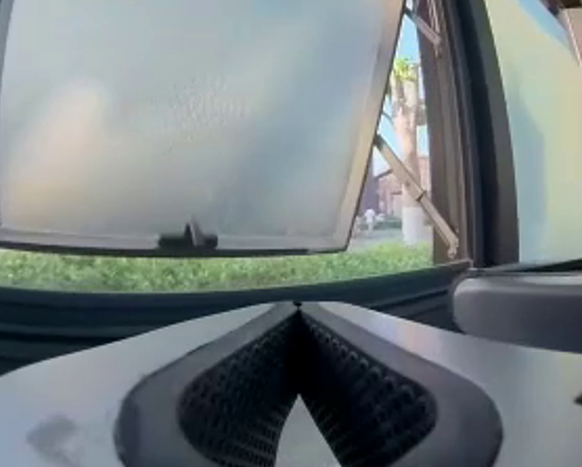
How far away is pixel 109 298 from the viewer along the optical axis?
0.931ft

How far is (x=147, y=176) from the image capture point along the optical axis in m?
0.57

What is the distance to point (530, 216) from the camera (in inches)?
31.04

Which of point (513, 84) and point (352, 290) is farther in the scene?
point (513, 84)

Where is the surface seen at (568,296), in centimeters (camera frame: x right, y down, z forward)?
(8.6, 2.5, 8.3)

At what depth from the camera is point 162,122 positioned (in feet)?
1.76

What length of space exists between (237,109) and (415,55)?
1.375 ft

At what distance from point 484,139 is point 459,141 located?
46mm

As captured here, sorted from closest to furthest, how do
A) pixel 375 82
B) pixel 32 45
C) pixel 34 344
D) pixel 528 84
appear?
1. pixel 34 344
2. pixel 32 45
3. pixel 375 82
4. pixel 528 84

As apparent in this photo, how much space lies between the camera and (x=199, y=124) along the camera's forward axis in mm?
567

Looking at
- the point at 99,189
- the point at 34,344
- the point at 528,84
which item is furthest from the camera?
the point at 528,84

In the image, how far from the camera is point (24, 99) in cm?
41.0

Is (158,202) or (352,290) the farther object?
(158,202)

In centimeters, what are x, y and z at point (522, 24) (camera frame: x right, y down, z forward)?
(86.9, -71.4, 83.1)

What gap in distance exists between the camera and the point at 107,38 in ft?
1.40

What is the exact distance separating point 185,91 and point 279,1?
0.872 ft

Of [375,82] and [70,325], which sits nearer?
[70,325]

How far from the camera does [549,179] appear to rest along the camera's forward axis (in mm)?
876

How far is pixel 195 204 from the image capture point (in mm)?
633

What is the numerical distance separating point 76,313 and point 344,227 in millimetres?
625

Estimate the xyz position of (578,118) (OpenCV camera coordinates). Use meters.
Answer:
(1.354, -0.451, 1.104)

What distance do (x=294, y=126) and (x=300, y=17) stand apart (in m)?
0.23

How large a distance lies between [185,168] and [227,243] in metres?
0.18
